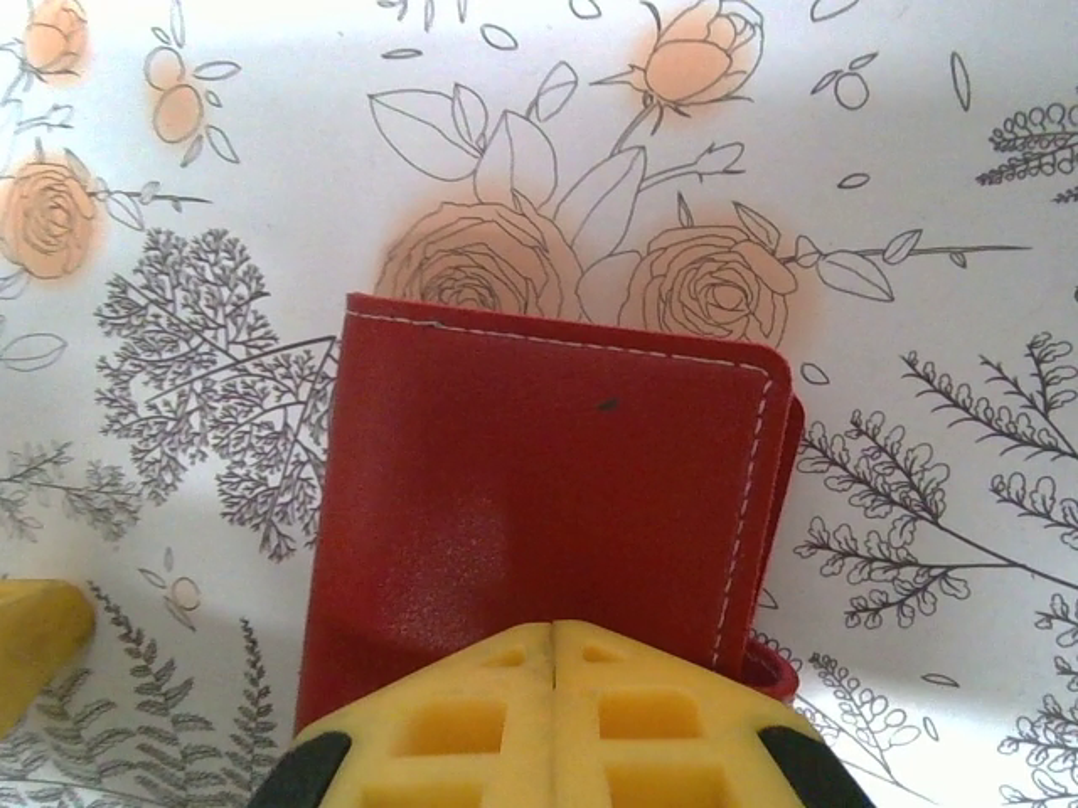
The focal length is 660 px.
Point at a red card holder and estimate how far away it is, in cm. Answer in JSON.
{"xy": [529, 470], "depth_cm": 9.7}
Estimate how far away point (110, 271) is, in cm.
14.4
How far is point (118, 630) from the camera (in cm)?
15.0
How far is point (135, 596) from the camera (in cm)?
14.8
